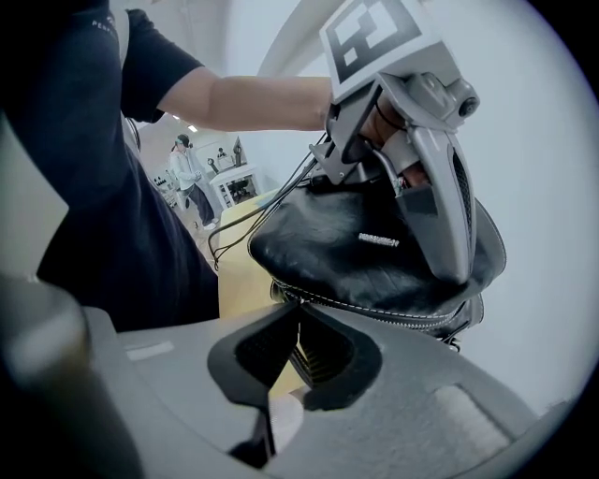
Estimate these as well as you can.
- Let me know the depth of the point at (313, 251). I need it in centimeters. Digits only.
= 11.9
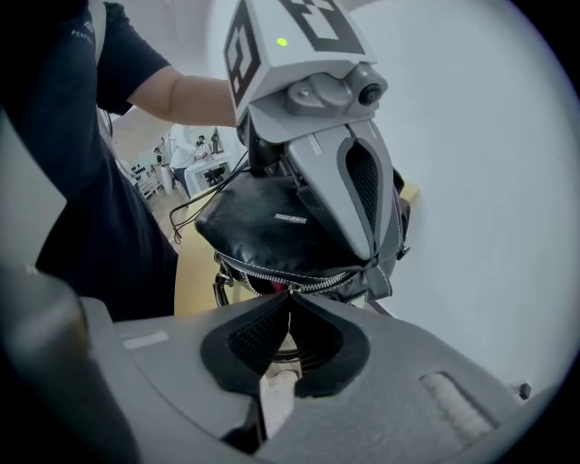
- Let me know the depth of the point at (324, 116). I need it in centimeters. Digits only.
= 8.8
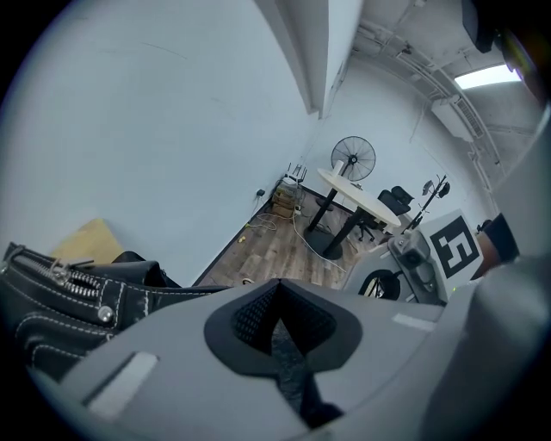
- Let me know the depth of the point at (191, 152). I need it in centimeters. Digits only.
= 29.6
